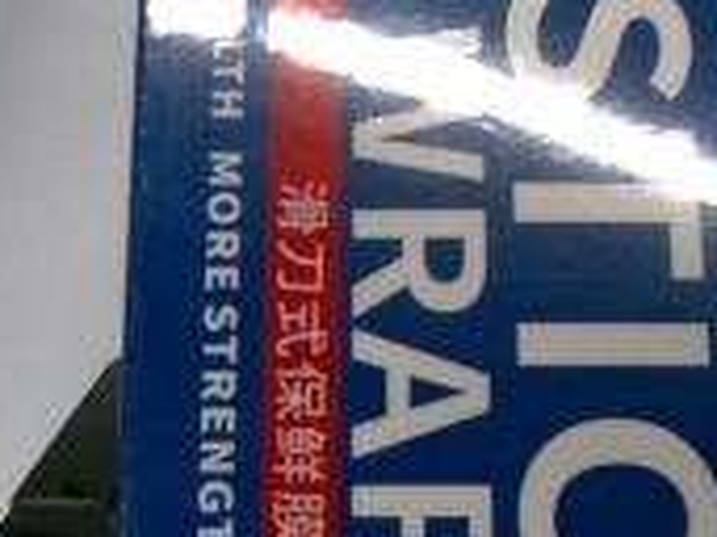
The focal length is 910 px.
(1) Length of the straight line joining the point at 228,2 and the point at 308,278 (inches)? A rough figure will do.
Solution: 1
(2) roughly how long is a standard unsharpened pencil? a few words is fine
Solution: about 19 cm
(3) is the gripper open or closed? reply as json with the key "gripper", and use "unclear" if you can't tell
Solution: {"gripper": "unclear"}
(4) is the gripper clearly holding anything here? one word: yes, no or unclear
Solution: unclear
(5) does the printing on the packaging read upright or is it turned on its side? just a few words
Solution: turned on its side
